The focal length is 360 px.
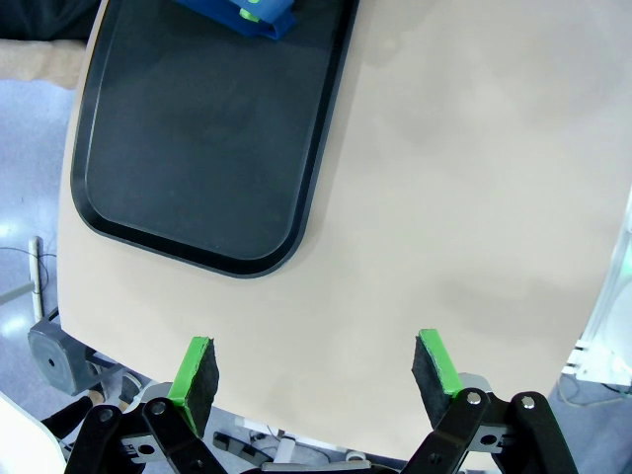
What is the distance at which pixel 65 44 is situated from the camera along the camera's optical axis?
35.1cm

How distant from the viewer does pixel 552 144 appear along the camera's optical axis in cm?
26.0

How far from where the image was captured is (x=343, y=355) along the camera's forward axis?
33.0cm

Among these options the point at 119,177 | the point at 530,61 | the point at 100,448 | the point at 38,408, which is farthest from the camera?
the point at 38,408

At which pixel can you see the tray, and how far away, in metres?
(188, 177), 0.313 metres

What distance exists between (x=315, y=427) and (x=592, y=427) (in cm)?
174.4

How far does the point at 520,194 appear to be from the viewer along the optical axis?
27.4 cm

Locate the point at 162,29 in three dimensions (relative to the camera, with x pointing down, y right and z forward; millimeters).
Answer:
(-211, -151, 287)

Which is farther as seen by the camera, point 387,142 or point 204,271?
point 204,271

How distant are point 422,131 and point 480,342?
201 millimetres

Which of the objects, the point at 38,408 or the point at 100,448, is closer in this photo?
the point at 100,448

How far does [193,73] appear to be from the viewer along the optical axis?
0.292 m

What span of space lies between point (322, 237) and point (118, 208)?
0.213m

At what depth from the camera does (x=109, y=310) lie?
36.5 centimetres

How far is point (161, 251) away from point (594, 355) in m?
0.607

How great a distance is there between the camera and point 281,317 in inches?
13.03

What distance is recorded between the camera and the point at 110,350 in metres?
0.379

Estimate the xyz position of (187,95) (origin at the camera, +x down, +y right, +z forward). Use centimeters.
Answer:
(-13.7, -11.8, 29.8)
